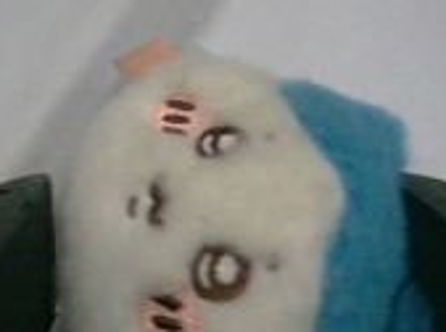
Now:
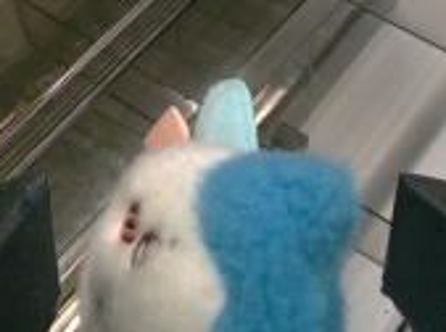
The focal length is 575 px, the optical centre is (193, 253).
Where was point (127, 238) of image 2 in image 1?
moved
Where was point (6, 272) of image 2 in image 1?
on the gripper
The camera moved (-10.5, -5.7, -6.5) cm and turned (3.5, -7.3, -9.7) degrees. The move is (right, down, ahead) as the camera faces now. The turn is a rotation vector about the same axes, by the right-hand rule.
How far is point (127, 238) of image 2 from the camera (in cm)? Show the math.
Same point in image 1: it moved, so can't triangulate
Estimated depth ≈ 9.8 cm
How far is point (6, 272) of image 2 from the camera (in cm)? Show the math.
Same point in image 1: it moves with the camera, so can't triangulate
Estimated depth ≈ 7.8 cm
